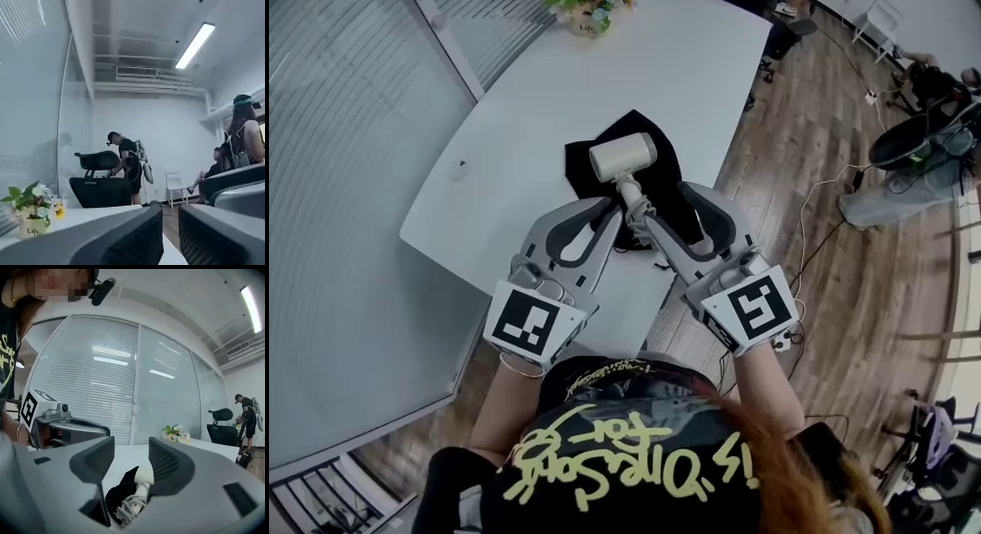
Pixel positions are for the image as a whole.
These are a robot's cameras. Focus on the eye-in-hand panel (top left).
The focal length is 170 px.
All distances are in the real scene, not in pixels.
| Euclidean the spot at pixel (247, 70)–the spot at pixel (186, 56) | 1.34 metres. |
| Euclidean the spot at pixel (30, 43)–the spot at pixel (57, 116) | 0.68 metres. |
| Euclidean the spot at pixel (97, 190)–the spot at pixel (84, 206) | 0.25 metres. |
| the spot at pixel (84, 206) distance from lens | 1.29 metres. |
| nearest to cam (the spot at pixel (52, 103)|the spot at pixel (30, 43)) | The spot at pixel (30, 43). |
